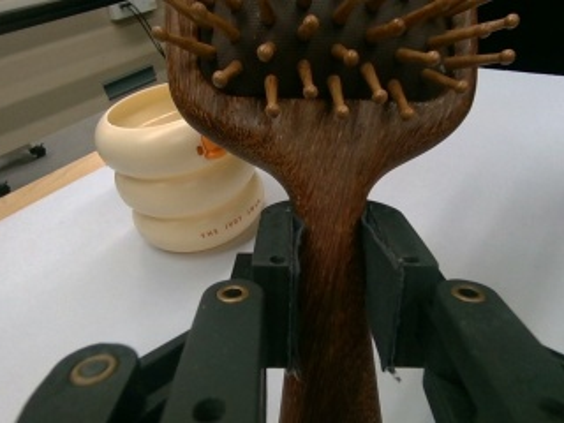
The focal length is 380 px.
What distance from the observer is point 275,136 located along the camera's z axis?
8.6cm

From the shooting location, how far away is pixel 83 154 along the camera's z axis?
1.89 metres

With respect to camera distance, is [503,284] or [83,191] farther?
[83,191]

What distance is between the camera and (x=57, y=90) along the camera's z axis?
1.29m

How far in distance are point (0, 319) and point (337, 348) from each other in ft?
0.90

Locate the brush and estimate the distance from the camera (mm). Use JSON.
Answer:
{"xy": [325, 133], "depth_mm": 86}

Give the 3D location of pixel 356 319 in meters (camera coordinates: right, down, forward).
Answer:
(0.017, 0.024, 0.084)

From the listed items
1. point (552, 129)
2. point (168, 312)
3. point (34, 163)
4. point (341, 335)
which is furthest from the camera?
point (34, 163)

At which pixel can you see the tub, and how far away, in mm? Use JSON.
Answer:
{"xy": [171, 180], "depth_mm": 243}

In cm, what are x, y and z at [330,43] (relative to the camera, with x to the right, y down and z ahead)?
(1.1, -3.7, 8.3)

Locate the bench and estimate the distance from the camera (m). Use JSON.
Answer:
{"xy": [533, 177], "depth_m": 0.295}

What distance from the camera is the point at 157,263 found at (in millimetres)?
282

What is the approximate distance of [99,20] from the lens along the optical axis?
4.237 ft

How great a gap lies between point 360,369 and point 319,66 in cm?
6.7

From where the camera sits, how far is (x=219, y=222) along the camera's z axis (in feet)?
0.87

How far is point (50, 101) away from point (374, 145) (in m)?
1.48

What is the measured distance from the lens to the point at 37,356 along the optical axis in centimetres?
23.2

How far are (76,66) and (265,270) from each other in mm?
1494

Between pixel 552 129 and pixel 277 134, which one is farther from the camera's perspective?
pixel 552 129

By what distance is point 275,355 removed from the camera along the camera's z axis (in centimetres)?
7.6
